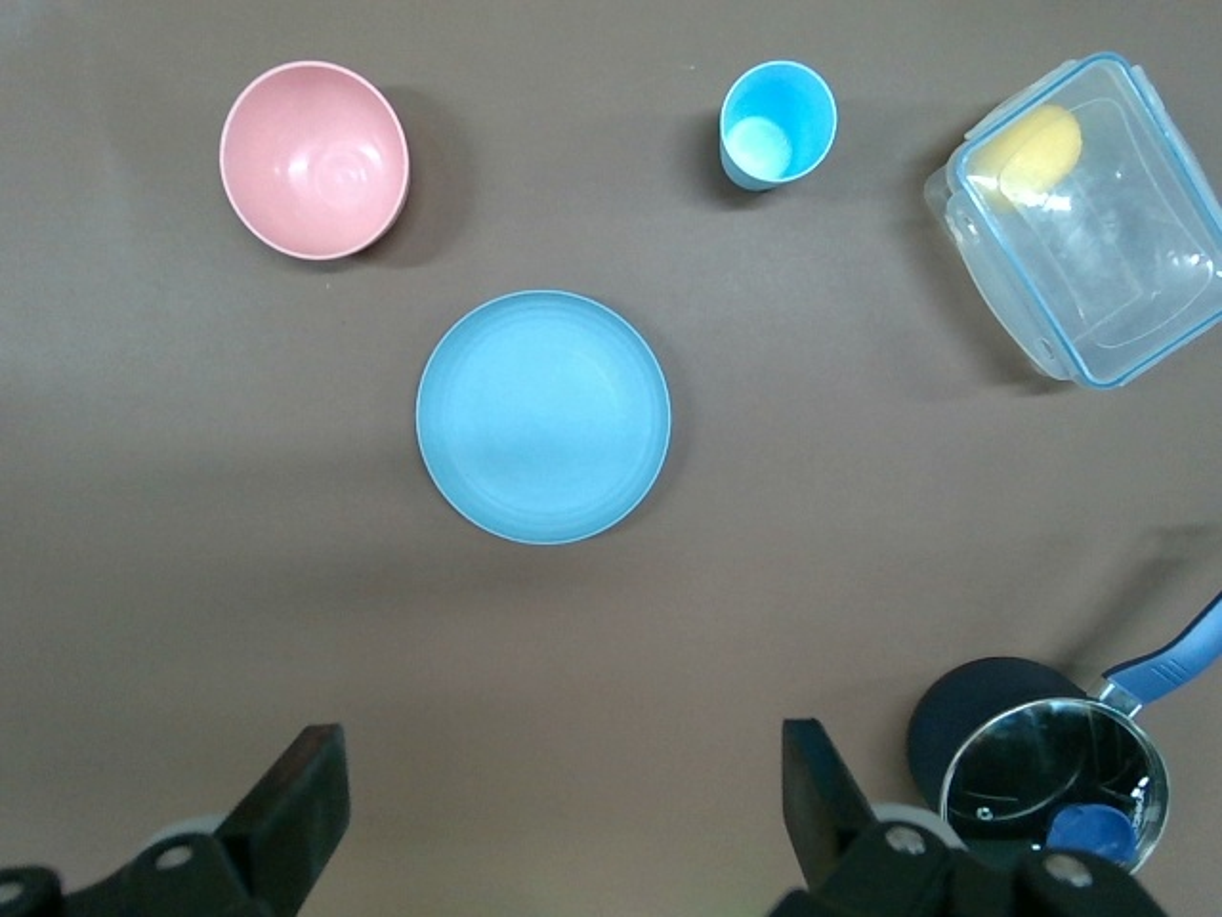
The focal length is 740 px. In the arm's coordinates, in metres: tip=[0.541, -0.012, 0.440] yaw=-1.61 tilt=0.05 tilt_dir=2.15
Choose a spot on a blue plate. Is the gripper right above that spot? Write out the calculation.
Blue plate: pixel (541, 402)
Going straight down, the gripper lands at: (621, 455)
Offset right in the picture ≈ -0.064 m
Offset up in the picture ≈ 0.044 m
Picture right, in the arm's axes = (cos(yaw), sin(yaw)) = (cos(-1.61), sin(-1.61)) = (-0.039, -0.999)
Picture up, in the arm's axes = (-sin(yaw), cos(yaw)) = (0.999, -0.039)
Move = offset right * picture right + offset up * picture up = -0.064 * (-0.039, -0.999) + 0.044 * (0.999, -0.039) = (0.046, 0.062) m
Goal = tip + move = (0.541, -0.012) + (0.046, 0.062) = (0.587, 0.050) m
Length of the move = sqrt(0.046^2 + 0.062^2) = 0.077 m
Lined up (within 0.02 m)? 0.077 >= 0.02, so no
